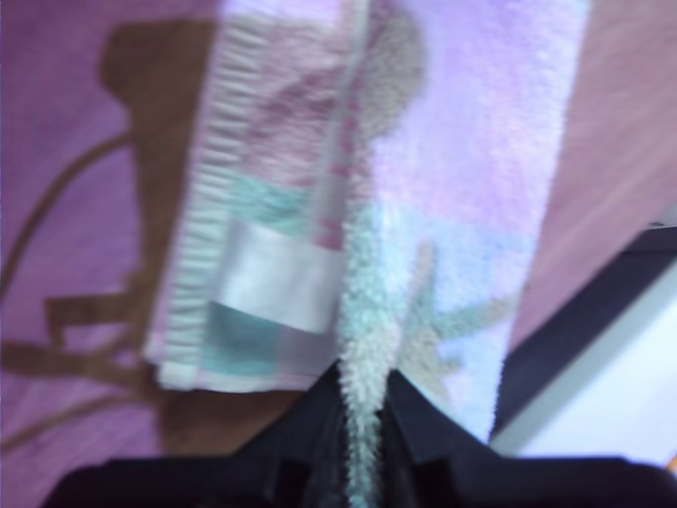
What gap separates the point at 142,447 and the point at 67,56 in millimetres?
149

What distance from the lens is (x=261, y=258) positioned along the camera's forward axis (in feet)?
0.589

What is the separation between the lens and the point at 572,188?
19.8cm

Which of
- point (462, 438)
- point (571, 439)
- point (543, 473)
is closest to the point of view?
point (543, 473)

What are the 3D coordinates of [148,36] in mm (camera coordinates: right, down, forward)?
(-72, -82, 177)

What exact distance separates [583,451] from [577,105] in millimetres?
145

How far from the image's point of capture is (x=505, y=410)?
8.93 inches

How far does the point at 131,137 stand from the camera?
0.179m

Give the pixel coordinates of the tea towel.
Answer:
[455, 212]

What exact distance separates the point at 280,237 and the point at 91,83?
89 millimetres

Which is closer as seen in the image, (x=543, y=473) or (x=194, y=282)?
(x=543, y=473)

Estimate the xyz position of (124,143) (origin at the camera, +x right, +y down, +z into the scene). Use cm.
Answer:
(-8.2, -4.3, 17.9)

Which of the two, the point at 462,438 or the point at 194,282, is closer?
the point at 462,438

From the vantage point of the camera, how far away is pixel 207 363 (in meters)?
0.183

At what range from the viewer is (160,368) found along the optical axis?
0.183 meters

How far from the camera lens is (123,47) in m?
0.176

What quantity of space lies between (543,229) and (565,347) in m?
0.063

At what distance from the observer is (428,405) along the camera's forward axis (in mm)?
97
